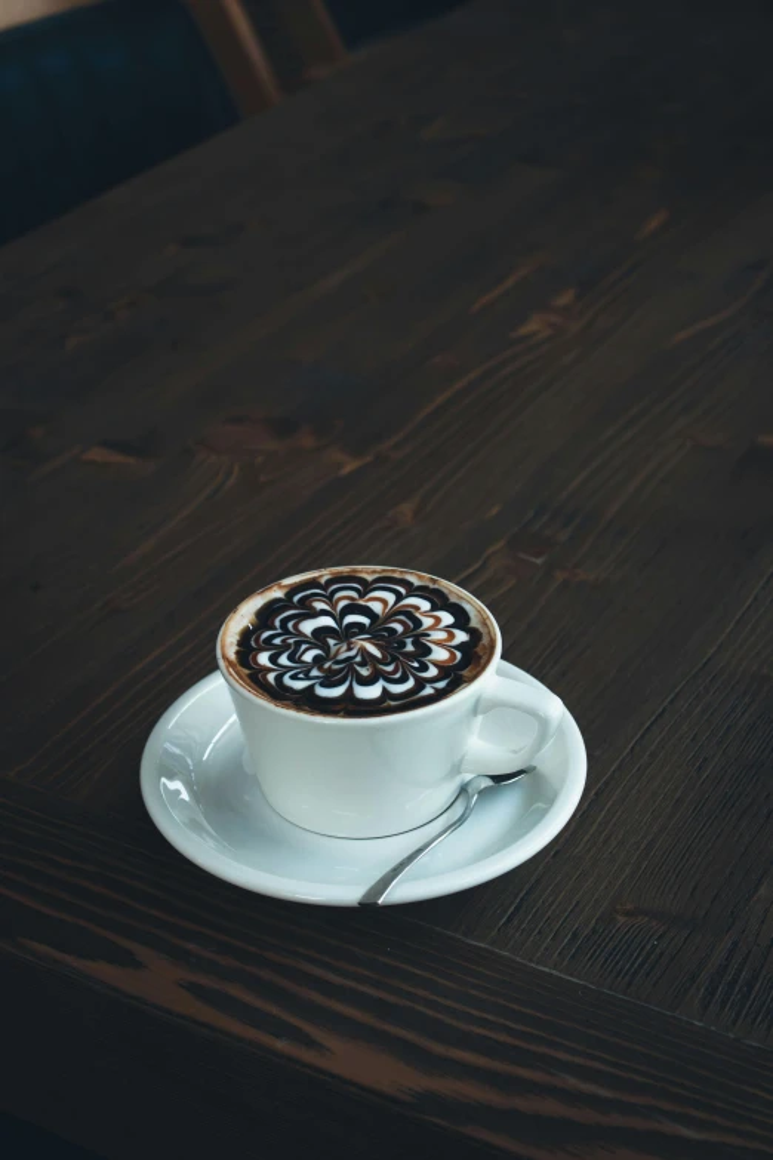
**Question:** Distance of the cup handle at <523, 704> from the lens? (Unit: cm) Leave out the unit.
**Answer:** 68.5

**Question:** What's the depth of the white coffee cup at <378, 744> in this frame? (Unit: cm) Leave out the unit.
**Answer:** 66.0

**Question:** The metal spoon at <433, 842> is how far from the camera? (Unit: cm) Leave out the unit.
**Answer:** 67.8

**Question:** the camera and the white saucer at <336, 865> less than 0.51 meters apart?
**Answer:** no

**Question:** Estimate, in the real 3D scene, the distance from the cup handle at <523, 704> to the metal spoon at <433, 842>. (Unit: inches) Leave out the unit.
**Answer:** 2.3

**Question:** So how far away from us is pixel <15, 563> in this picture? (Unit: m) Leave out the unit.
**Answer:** 0.892

